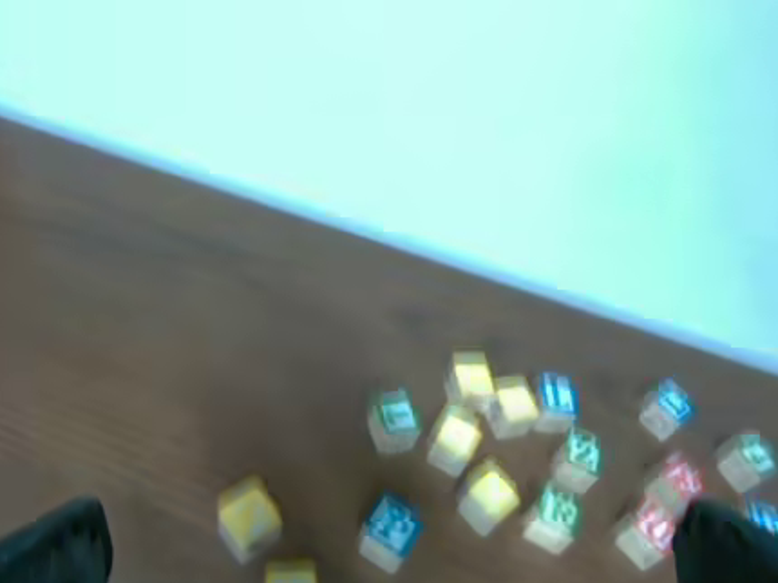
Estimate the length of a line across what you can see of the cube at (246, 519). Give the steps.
Physical size: about 3.7 cm
Edges: (221, 534), (273, 504)
Apparent size = sqrt((273 - 221)^2 + (534 - 504)^2) = 60 px
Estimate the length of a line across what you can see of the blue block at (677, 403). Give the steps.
Physical size: about 3.7 cm
Edges: (659, 385), (689, 415)
Apparent size = sqrt((689 - 659)^2 + (415 - 385)^2) = 42 px
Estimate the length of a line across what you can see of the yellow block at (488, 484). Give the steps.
Physical size: about 3.8 cm
Edges: (475, 470), (511, 511)
Apparent size = sqrt((511 - 475)^2 + (511 - 470)^2) = 55 px
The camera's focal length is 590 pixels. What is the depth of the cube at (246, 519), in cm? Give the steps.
Depth = focal length * physical size / apparent size = 590 * 3.7 / 60 = 36.4 cm
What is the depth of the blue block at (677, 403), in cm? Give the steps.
Depth = focal length * physical size / apparent size = 590 * 3.7 / 42 = 52.0 cm
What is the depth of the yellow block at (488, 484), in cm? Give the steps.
Depth = focal length * physical size / apparent size = 590 * 3.8 / 55 = 40.8 cm
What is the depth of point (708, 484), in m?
0.516
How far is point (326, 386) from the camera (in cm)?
49.8
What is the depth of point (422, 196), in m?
0.596
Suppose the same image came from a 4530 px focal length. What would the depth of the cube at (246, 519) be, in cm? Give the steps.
Depth = focal length * physical size / apparent size = 4530 * 3.7 / 60 = 279.4 cm
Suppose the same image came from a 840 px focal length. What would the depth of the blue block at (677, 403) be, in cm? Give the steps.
Depth = focal length * physical size / apparent size = 840 * 3.7 / 42 = 74.0 cm
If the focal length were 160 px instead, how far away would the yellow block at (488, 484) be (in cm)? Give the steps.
Depth = focal length * physical size / apparent size = 160 * 3.8 / 55 = 11.1 cm
